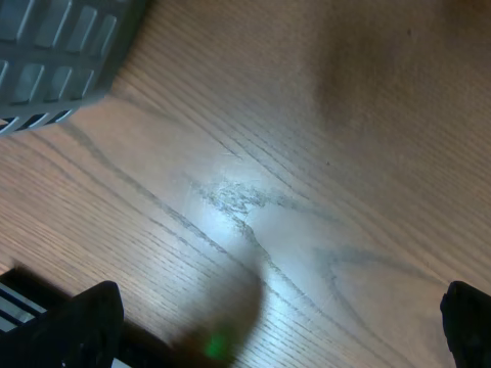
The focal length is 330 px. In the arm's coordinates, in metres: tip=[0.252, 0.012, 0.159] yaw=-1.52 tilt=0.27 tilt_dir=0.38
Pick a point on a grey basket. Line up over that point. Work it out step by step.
Grey basket: pixel (38, 50)
Going straight down, the gripper lands at: (297, 185)
Error right in the image ~ -0.123 m
Error up in the image ~ 0.082 m
Image right, in the arm's axes = (cos(yaw), sin(yaw)) = (cos(-1.52), sin(-1.52)) = (0.051, -0.999)
Image up, in the arm's axes = (-sin(yaw), cos(yaw)) = (0.999, 0.051)
Move = error right * image right + error up * image up = -0.123 * (0.051, -0.999) + 0.082 * (0.999, 0.051) = (0.076, 0.127) m
Target = tip + move = (0.252, 0.012) + (0.076, 0.127) = (0.328, 0.139) m
Distance to move = sqrt(0.076**2 + 0.127**2) = 0.148 m
Lined up before moving (within 0.02 m)? 0.148 >= 0.02, so no
